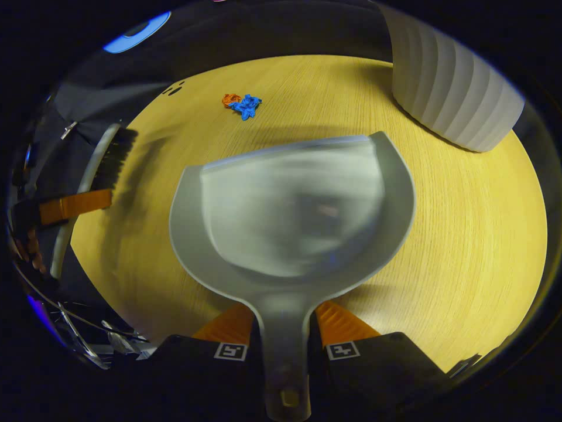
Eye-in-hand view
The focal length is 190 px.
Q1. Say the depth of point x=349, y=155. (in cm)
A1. 16.5 cm

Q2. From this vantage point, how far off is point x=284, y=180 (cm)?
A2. 17.4 cm

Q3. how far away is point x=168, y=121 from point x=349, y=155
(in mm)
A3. 383 mm

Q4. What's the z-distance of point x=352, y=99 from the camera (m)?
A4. 0.206 m

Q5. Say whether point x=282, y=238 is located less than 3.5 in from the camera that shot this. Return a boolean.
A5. false

